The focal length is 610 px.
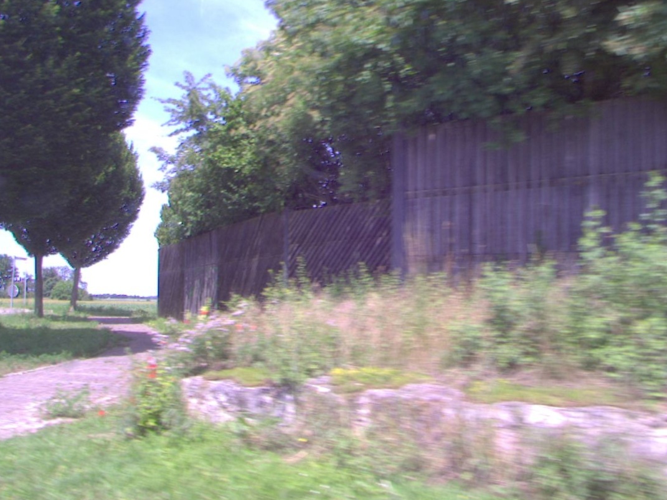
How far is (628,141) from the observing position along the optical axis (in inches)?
222

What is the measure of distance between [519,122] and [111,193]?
680 inches

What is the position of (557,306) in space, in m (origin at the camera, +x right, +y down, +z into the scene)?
(1.72, 0.42, 4.58)

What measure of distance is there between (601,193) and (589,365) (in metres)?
2.13

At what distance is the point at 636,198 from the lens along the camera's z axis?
18.2 ft

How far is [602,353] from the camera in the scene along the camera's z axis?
14.2ft

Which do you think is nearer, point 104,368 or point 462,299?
point 462,299

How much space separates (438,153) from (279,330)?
2580 mm

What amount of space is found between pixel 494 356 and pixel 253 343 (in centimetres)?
234

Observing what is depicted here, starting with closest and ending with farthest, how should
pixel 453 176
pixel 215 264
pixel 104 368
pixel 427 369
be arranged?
pixel 427 369
pixel 453 176
pixel 104 368
pixel 215 264

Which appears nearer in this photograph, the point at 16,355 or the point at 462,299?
the point at 462,299

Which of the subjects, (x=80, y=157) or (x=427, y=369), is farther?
(x=80, y=157)

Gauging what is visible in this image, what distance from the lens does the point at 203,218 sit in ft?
61.7

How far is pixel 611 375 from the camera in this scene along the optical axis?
13.5ft

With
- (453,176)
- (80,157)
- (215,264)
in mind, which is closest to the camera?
(453,176)

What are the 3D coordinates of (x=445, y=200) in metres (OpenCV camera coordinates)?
(1.23, -0.52, 6.62)

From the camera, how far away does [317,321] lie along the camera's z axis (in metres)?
5.60

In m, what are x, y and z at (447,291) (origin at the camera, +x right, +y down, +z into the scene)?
(1.14, 0.39, 6.00)

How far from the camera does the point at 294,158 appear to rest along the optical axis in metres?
13.9

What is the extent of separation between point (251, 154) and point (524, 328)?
9.53 m

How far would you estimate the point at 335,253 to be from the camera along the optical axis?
497 inches

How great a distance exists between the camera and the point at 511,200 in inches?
245

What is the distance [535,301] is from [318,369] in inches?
71.5
